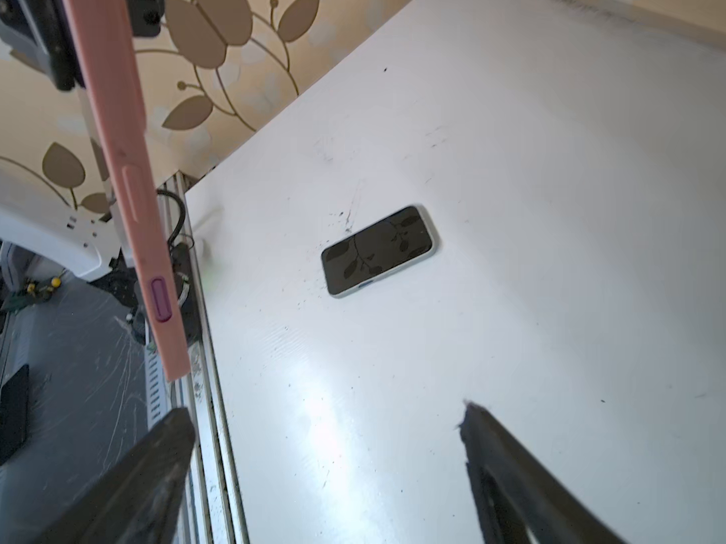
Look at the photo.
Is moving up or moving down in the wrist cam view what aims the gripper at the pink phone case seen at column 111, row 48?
Up.

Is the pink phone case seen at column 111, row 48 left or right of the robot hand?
Left.

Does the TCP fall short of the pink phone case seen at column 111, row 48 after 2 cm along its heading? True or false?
True.

